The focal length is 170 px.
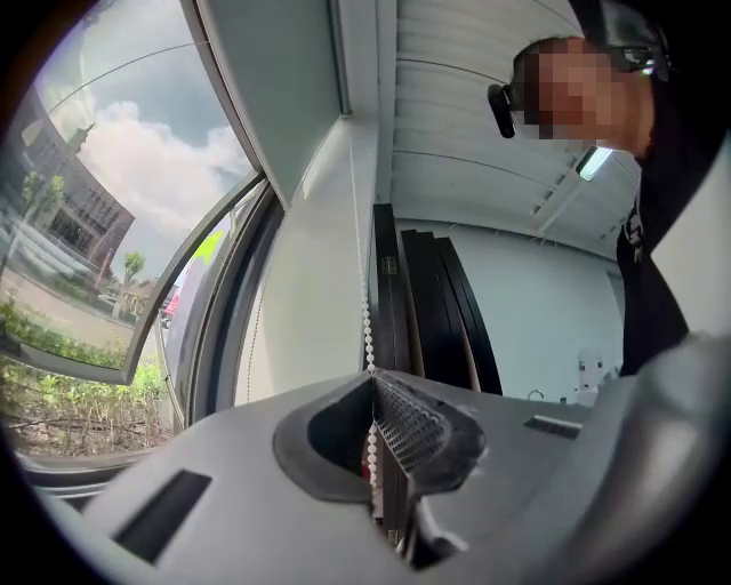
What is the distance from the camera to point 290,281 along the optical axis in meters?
0.347

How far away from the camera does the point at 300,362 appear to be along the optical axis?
0.282 m

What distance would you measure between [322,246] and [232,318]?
0.803 ft

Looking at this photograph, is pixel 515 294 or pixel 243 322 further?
pixel 515 294

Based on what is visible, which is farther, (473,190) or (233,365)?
(473,190)

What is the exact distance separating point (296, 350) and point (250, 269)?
0.203m

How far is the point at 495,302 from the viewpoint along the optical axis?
4.581 feet

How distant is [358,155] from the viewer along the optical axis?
550mm

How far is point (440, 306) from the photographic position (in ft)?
1.597

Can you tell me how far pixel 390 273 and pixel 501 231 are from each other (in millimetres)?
2160

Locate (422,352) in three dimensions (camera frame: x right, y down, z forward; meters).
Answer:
(0.144, 0.162, 0.432)

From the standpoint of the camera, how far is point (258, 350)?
292 millimetres

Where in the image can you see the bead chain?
(368, 329)

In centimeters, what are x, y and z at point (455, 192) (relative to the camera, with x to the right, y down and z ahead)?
(86.4, -98.1, 145.9)

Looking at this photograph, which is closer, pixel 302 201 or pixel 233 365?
pixel 233 365

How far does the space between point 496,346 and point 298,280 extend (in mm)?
1615

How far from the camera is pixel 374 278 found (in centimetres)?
41.1

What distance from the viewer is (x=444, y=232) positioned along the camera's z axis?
1702mm
